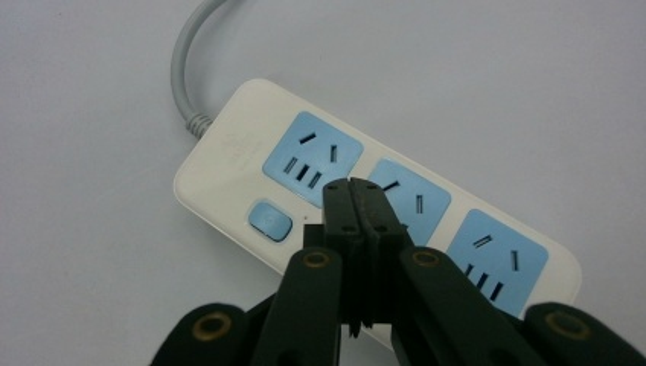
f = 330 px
Give the true size of the blue switch button along its longest axis. Round it.
0.02 meters
